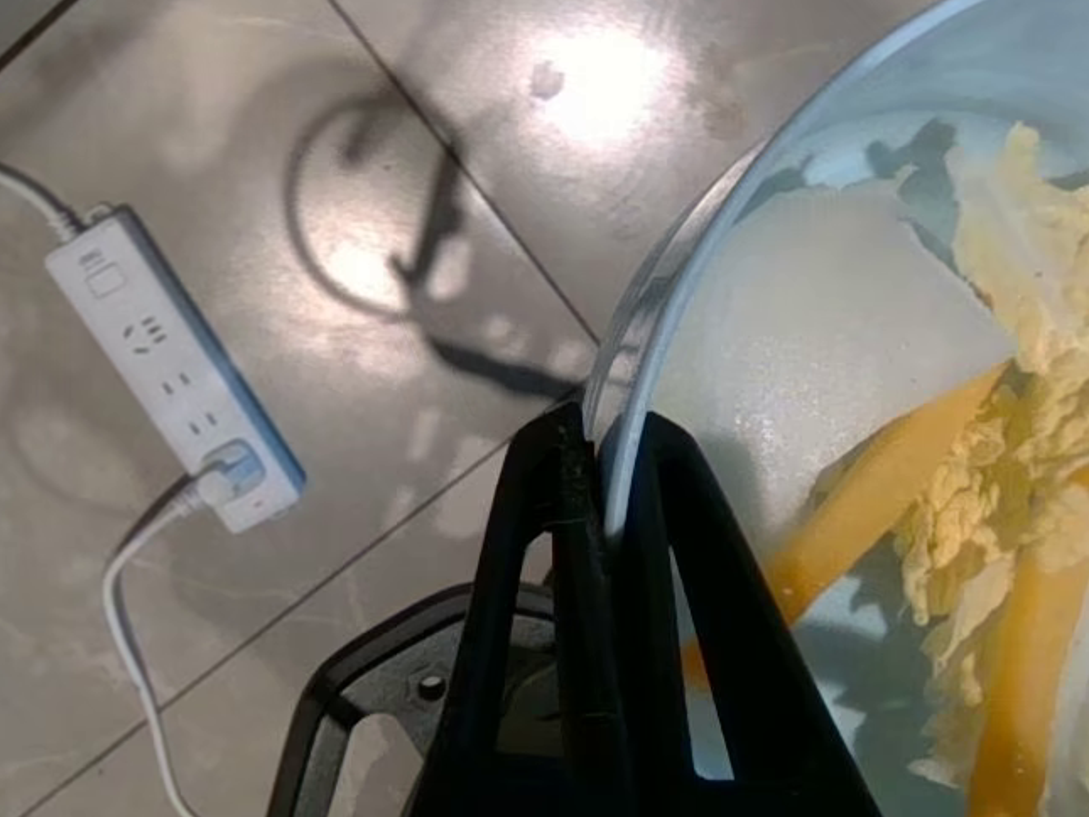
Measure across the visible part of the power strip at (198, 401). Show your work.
Physical span ≈ 21.5 cm
Opposite edges: (82, 230), (276, 515)
Apparent span = sqrt((276 - 82)^2 + (515 - 230)^2) = 345 px
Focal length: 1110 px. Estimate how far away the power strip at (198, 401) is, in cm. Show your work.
Distance = focal length * physical span / apparent span = 1110 * 21.5 / 345 = 69.2 cm
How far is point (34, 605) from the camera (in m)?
0.786
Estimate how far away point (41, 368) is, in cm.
72.8
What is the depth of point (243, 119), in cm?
68.3
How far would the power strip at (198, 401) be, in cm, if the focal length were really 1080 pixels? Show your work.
Distance = focal length * physical span / apparent span = 1080 * 21.5 / 345 = 67.3 cm
